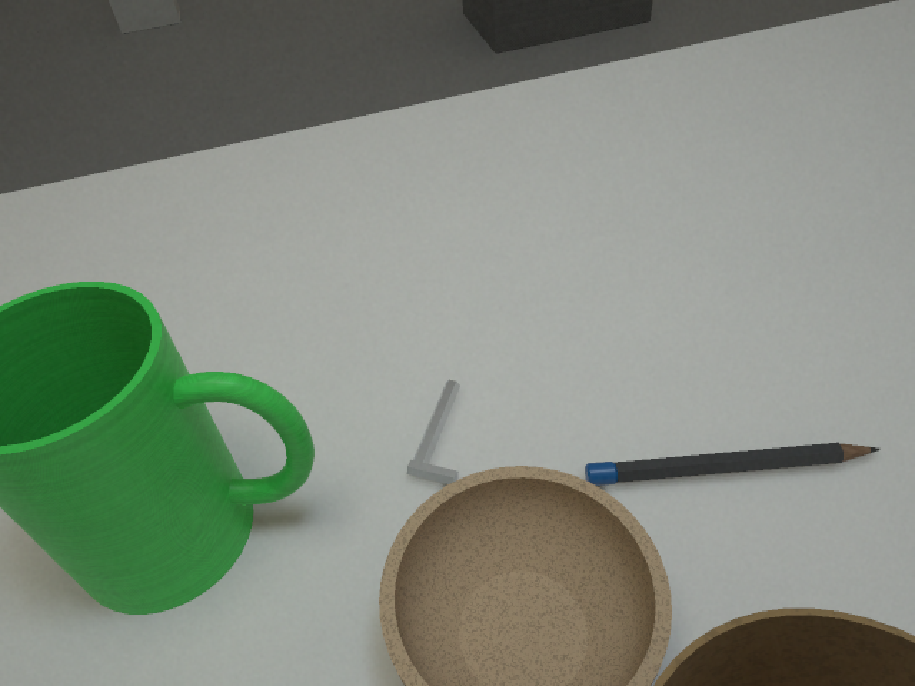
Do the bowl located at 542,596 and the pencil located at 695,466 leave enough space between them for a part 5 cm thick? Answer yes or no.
no
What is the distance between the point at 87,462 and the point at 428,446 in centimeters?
14
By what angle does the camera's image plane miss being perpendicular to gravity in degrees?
44
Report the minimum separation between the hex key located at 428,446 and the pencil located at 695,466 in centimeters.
5
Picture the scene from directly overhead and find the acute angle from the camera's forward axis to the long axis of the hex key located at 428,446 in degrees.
22
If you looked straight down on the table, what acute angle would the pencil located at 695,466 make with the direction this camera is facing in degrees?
89
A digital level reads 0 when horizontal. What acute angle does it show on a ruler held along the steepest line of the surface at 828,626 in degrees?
90
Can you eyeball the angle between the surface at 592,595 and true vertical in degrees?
49
